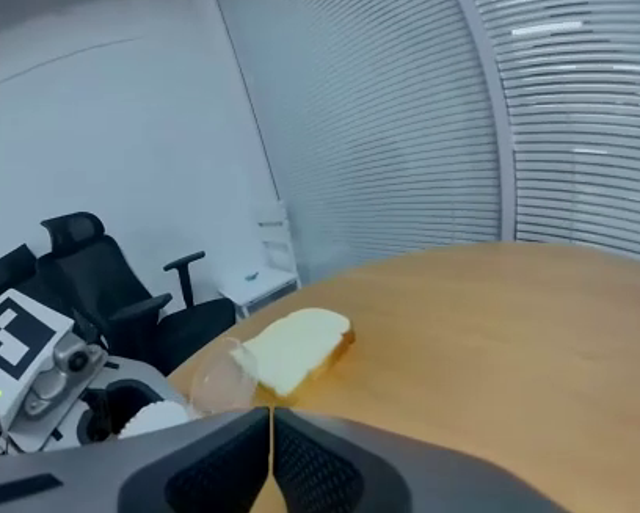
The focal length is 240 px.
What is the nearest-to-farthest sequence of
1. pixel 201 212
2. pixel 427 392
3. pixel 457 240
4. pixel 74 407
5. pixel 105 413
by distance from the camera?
pixel 74 407 → pixel 105 413 → pixel 427 392 → pixel 457 240 → pixel 201 212

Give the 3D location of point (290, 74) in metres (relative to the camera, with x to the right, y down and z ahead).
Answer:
(-0.097, -0.801, 0.938)

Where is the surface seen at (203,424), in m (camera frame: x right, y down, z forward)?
(-0.045, 0.066, 0.072)

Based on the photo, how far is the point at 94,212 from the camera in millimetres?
923

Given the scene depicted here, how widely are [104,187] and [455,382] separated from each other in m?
1.541

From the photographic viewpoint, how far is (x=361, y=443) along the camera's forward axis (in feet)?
0.222

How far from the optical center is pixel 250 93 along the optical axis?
3.900ft

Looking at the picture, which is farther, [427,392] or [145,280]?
[145,280]

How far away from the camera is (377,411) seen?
17.9 centimetres

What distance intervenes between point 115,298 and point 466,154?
1396 millimetres

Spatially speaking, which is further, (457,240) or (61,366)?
(457,240)

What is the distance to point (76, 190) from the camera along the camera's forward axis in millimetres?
850

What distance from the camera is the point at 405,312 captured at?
31.5cm

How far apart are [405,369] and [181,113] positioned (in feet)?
5.271

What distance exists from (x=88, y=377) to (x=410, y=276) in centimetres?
45.4

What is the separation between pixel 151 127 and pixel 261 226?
88.8 cm

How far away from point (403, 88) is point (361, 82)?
0.159 m

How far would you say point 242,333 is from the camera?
0.328 meters

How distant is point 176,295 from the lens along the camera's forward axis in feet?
4.076

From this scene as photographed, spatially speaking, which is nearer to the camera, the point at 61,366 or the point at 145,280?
the point at 61,366

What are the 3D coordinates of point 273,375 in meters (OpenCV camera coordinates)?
(-0.043, 0.117, 0.211)

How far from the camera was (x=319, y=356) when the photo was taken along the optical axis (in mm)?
230

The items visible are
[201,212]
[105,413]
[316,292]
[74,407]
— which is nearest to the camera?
[74,407]
